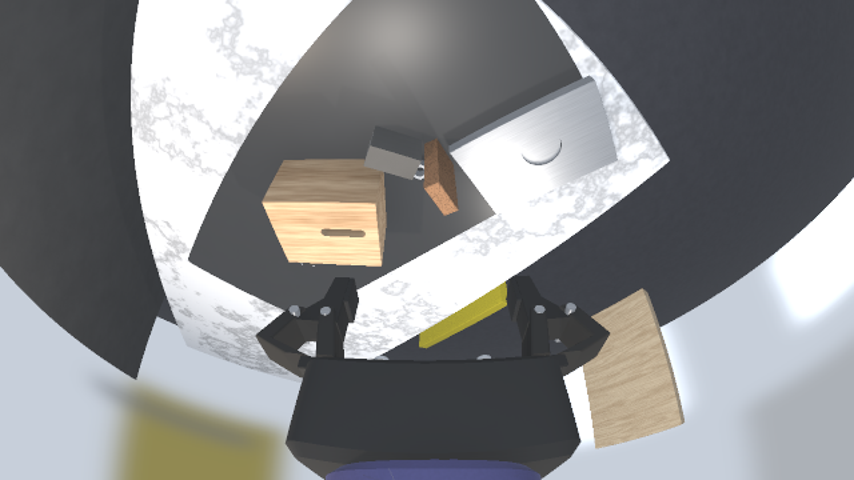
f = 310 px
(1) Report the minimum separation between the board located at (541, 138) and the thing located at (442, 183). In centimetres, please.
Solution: about 0.6 cm
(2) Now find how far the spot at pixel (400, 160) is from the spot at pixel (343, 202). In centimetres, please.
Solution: about 6.8 cm
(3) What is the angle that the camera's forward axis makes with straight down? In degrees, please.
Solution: about 50 degrees
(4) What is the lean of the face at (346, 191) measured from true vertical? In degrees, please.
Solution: about 0 degrees
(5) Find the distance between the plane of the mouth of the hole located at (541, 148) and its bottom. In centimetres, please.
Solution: about 0.3 cm
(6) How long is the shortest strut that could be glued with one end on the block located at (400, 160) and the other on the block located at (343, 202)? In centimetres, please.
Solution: about 1.4 cm
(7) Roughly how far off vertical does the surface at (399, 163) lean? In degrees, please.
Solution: about 89 degrees
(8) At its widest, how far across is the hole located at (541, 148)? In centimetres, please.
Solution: about 4.6 cm
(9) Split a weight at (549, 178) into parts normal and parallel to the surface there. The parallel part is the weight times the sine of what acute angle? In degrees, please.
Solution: about 0 degrees
